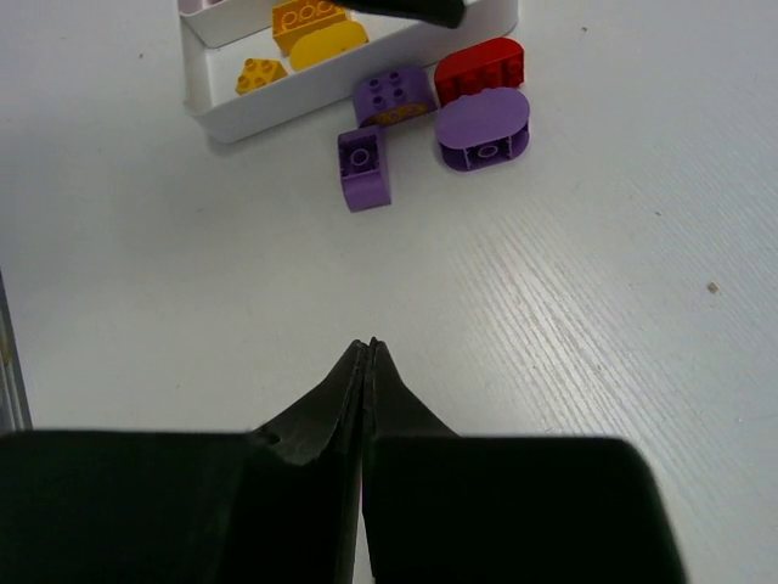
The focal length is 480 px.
Looking at this image, is the plain purple lego seen at (481, 128) too wide for a gripper whose fingers open to 10cm?
1) Yes
2) No
Answer: 2
Considering the location of the small purple lego seen at (390, 97), what displacement along the camera's left/right, up/down and forward/back would the plain purple lego seen at (481, 128) need to reach it?
1) 6cm right, 4cm down, 4cm forward
2) 6cm left, 4cm up, 4cm forward
3) 6cm right, 4cm up, 4cm forward
4) 6cm left, 4cm down, 4cm forward
Answer: 2
